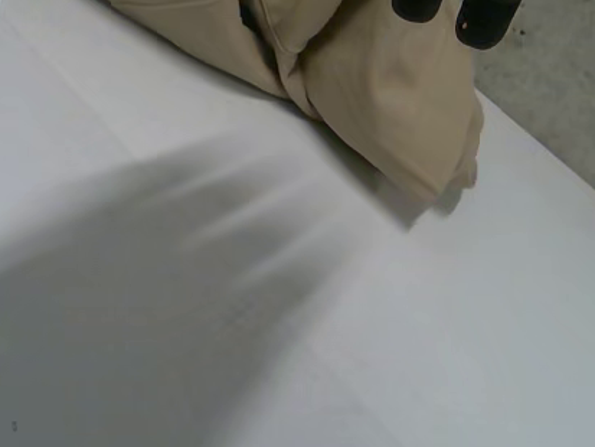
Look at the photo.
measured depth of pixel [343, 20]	31.1cm
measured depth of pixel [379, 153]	31.5cm
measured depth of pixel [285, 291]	22.5cm
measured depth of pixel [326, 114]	32.8cm
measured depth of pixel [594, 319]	38.7cm
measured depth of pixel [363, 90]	30.8cm
